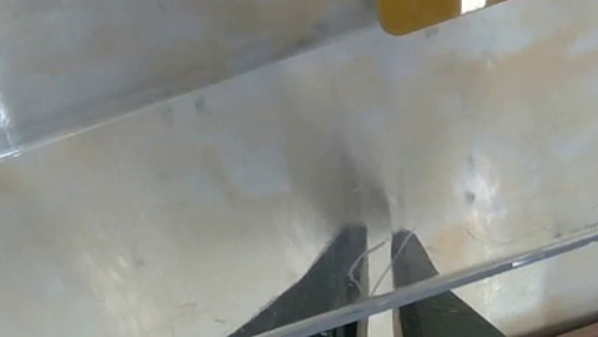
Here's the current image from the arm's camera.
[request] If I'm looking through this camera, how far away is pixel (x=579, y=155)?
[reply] 14.7 centimetres
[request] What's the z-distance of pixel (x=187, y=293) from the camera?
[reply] 16.0 centimetres
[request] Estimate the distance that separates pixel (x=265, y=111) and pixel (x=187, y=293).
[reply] 5.6 centimetres
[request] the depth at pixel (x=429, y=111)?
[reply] 13.4 centimetres
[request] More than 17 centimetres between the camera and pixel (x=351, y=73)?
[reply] No
